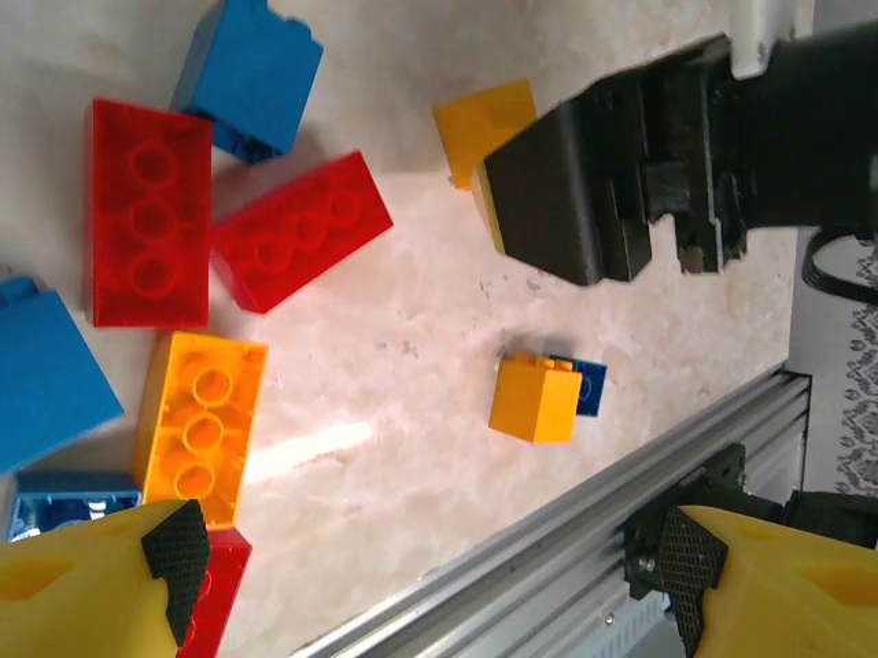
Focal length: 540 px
Were the photo reflected across its horizontal midline, where would the blue brick at column 56, row 394 end up, left or right?
=> left
Would lifting the blue brick at column 56, row 394 straight up in the picture leave it on the left side of the image?
=> yes
